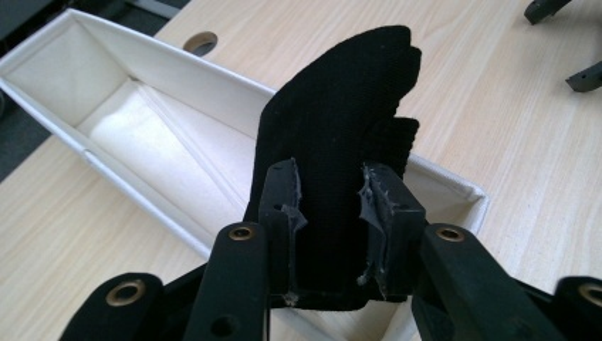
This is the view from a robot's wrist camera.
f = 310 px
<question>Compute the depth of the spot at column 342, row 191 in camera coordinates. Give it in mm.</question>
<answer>96 millimetres.</answer>
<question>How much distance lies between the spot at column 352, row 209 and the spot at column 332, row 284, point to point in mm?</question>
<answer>24 millimetres.</answer>
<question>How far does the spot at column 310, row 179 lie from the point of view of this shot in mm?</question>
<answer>101 millimetres.</answer>
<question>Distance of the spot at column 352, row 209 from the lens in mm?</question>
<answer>97 millimetres.</answer>
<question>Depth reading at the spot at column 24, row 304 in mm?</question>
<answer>281 millimetres.</answer>
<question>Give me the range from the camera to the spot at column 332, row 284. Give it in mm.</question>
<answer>93 millimetres.</answer>
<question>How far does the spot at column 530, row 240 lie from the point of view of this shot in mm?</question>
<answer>224 millimetres.</answer>
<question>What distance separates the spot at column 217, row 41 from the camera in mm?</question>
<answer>403 millimetres.</answer>
